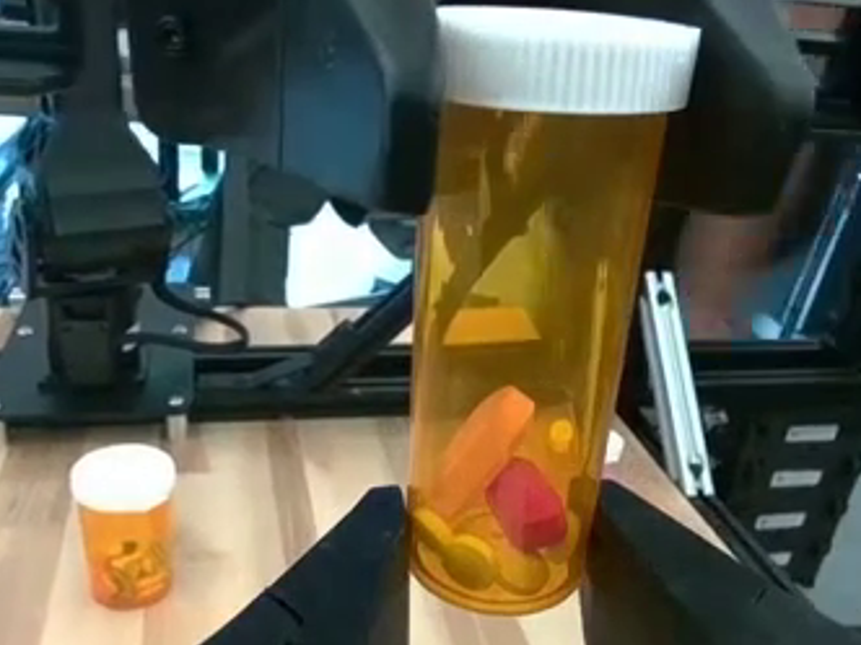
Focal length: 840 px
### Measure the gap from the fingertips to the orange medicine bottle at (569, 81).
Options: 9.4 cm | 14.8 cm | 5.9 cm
5.9 cm

